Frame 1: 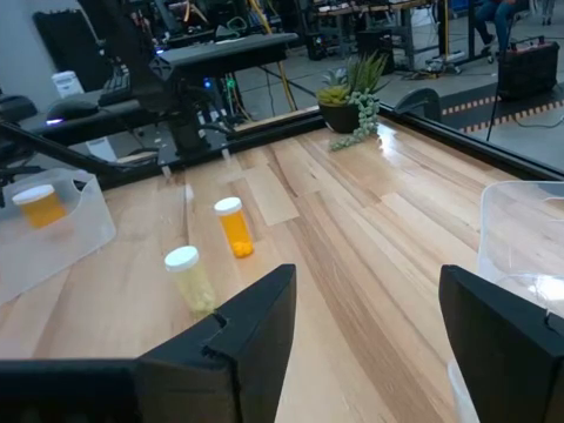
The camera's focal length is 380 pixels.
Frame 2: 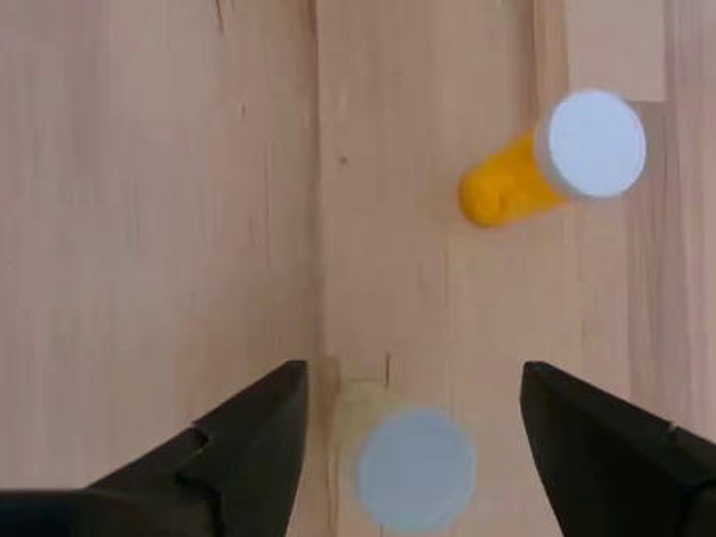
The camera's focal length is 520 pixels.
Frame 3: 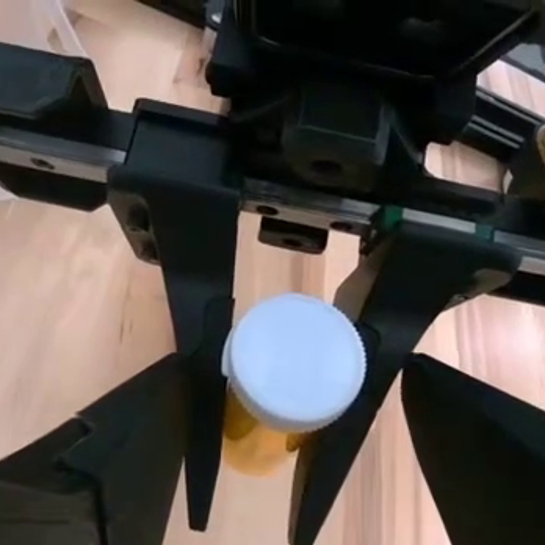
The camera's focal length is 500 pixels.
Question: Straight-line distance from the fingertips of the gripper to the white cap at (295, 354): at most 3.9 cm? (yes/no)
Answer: Yes

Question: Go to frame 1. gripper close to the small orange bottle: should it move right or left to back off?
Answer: right

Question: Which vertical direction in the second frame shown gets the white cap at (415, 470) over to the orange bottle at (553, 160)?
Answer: up

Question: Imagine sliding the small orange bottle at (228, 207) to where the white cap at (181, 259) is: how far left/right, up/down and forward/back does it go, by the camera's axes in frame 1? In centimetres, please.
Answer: left 1.8; down 4.3; back 7.1

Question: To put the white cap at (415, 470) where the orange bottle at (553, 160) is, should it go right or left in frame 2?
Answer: right

